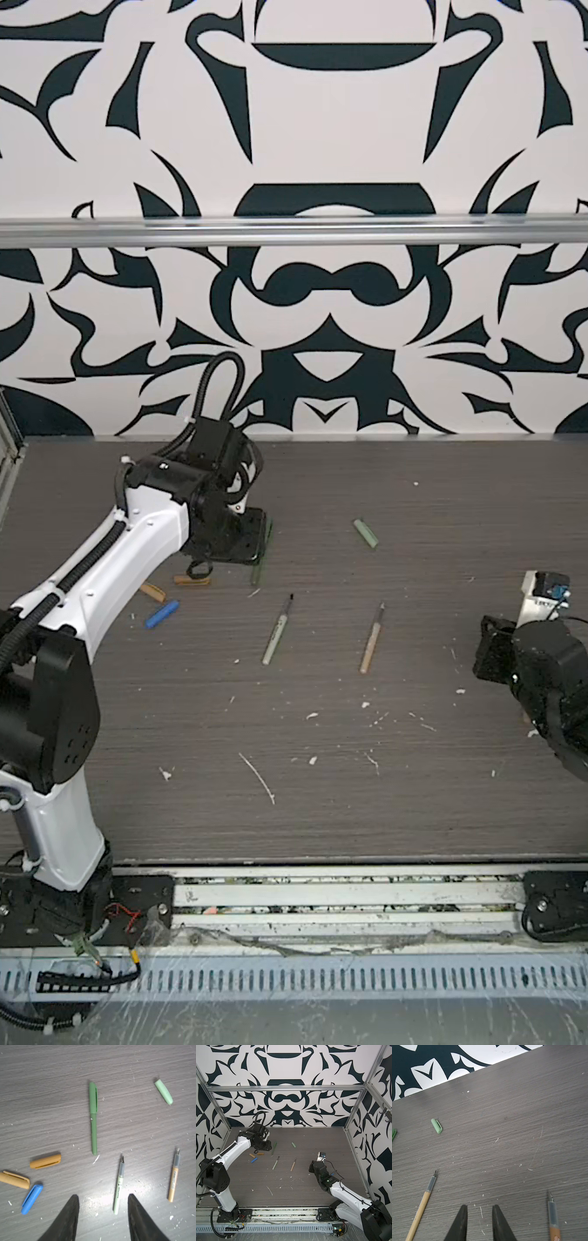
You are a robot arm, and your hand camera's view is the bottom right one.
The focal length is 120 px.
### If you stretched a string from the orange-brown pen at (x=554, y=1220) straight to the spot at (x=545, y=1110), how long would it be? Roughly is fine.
20 cm.

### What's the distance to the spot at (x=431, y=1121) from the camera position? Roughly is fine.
35 cm.

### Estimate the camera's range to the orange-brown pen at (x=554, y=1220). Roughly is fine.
17 cm.

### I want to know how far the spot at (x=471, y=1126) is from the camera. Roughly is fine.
30 cm.

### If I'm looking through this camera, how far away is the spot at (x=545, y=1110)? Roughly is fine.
28 cm.

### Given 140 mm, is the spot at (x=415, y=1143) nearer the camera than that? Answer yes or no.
No.

